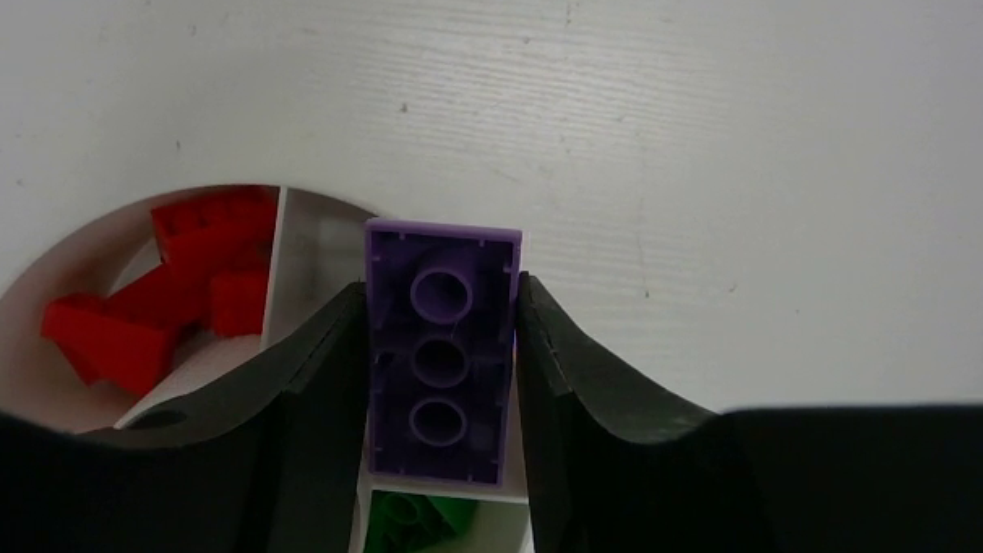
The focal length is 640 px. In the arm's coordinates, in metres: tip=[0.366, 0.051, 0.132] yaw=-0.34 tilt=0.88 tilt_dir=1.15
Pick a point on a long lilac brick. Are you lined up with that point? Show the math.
Long lilac brick: at (440, 377)
Where the gripper would land, going straight down: (444, 293)
Offset right in the picture ≈ -0.002 m
Offset up in the picture ≈ -0.015 m
Picture right, in the arm's axes = (cos(yaw), sin(yaw)) = (cos(-0.34), sin(-0.34)) = (0.943, -0.333)
Picture up, in the arm's axes = (-sin(yaw), cos(yaw)) = (0.333, 0.943)
Move = offset right × picture right + offset up × picture up = -0.002 × (0.943, -0.333) + (-0.015) × (0.333, 0.943) = (-0.007, -0.013) m
Target = tip + move = (0.366, 0.051) + (-0.007, -0.013) = (0.359, 0.038) m
Distance to move = √((-0.007)² + (-0.013)²) = 0.015 m
Lined up (within 0.02 m)? 0.015 < 0.02, so yes
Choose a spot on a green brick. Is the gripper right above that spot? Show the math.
Green brick: at (407, 531)
Where the gripper would land, going straight down: (444, 293)
Offset right in the picture ≈ -0.010 m
Offset up in the picture ≈ -0.080 m
Picture right, in the arm's axes = (cos(yaw), sin(yaw)) = (cos(-0.34), sin(-0.34)) = (0.943, -0.333)
Picture up, in the arm's axes = (-sin(yaw), cos(yaw)) = (0.333, 0.943)
Move = offset right × picture right + offset up × picture up = -0.010 × (0.943, -0.333) + (-0.080) × (0.333, 0.943) = (-0.036, -0.072) m
Target = tip + move = (0.366, 0.051) + (-0.036, -0.072) = (0.330, -0.021) m
Distance to move = √((-0.036)² + (-0.072)²) = 0.080 m
Lined up (within 0.02 m)? 0.080 ≥ 0.02, so no
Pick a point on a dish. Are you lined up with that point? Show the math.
Dish: at (281, 245)
Where the gripper would land, going straight down: (444, 293)
Offset right in the picture ≈ -0.039 m
Offset up in the picture ≈ 0.011 m
Picture right, in the arm's axes = (cos(yaw), sin(yaw)) = (cos(-0.34), sin(-0.34)) = (0.943, -0.333)
Picture up, in the arm's axes = (-sin(yaw), cos(yaw)) = (0.333, 0.943)
Move = offset right × picture right + offset up × picture up = -0.039 × (0.943, -0.333) + 0.011 × (0.333, 0.943) = (-0.033, 0.023) m
Target = tip + move = (0.366, 0.051) + (-0.033, 0.023) = (0.333, 0.074) m
Distance to move = √((-0.033)² + 0.023²) = 0.040 m
Lined up (within 0.02 m)? 0.040 ≥ 0.02, so no
